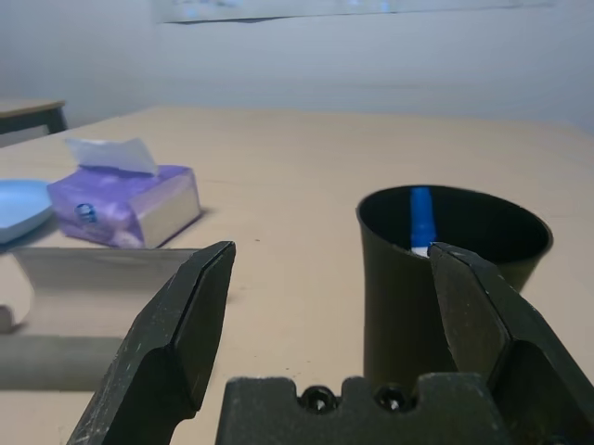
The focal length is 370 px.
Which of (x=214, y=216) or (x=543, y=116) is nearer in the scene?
(x=214, y=216)

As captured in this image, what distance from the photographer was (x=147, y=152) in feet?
1.16

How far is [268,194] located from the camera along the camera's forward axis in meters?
0.50

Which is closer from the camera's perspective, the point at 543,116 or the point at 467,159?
the point at 467,159

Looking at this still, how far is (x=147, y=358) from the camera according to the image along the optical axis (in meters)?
0.07

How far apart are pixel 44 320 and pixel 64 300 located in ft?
0.07

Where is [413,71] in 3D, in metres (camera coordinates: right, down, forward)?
(0.420, -0.519, 1.266)

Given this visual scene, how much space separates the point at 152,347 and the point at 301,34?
1.42 metres

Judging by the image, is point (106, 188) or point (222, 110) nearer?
point (106, 188)

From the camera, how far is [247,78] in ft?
4.72

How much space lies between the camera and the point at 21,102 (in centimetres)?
133.7

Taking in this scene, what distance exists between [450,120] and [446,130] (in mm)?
138

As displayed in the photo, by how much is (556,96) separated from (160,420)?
4.916ft

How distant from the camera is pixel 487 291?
89 millimetres

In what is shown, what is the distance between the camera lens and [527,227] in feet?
0.55

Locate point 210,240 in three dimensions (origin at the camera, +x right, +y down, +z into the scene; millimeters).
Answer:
(-87, 21, 385)

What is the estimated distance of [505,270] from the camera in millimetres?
136
